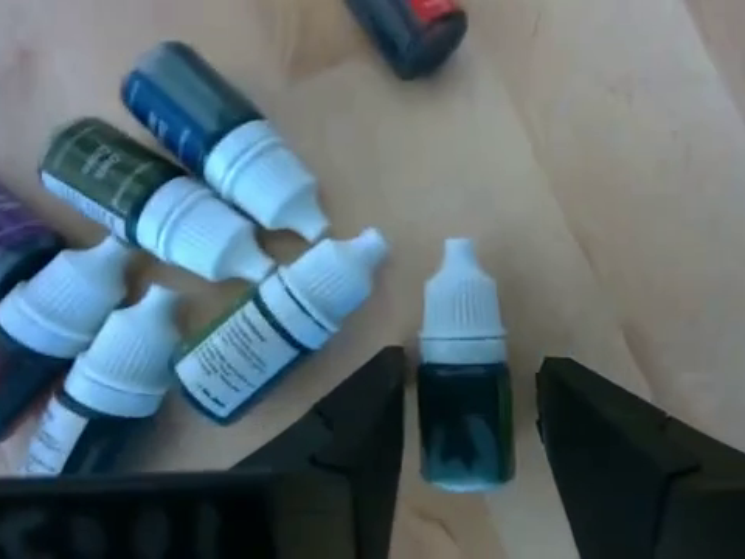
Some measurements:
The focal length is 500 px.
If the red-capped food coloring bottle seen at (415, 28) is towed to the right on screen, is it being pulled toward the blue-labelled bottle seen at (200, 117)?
no
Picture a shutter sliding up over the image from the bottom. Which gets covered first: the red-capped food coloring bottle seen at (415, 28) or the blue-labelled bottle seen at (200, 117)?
the blue-labelled bottle
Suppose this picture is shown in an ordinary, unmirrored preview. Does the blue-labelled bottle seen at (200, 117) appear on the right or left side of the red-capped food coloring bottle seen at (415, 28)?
left
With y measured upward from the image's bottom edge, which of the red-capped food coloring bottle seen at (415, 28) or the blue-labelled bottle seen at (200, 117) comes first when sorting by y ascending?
the blue-labelled bottle
